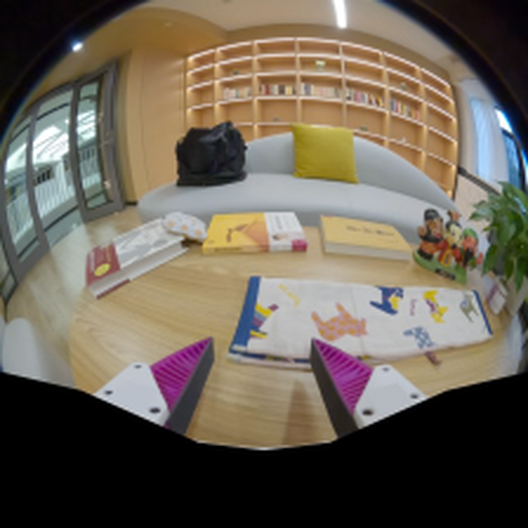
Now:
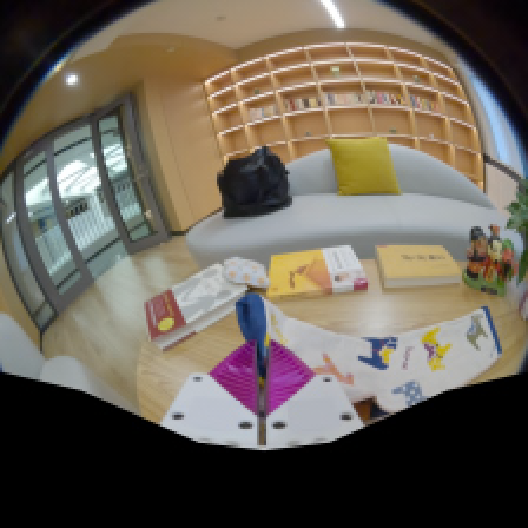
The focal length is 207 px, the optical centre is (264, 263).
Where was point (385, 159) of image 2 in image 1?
[347, 148]
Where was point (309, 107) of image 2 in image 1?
[284, 94]
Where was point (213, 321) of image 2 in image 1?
[147, 270]
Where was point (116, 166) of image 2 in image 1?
[86, 133]
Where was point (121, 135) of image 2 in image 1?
[97, 102]
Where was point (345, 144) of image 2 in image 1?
[308, 130]
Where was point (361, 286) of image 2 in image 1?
[300, 247]
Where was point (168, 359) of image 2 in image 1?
[100, 306]
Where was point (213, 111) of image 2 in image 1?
[188, 87]
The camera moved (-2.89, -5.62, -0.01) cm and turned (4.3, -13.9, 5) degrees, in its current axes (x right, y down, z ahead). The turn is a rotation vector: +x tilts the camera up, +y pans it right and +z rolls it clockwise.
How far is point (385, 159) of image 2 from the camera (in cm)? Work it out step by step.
Same point in image 1: (347, 148)
Lens distortion: too large to triangulate
Depth by eye ≈ 94.8 cm
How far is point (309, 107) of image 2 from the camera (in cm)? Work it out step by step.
Same point in image 1: (284, 94)
Lens distortion: too large to triangulate
Depth by eye ≈ 202.2 cm
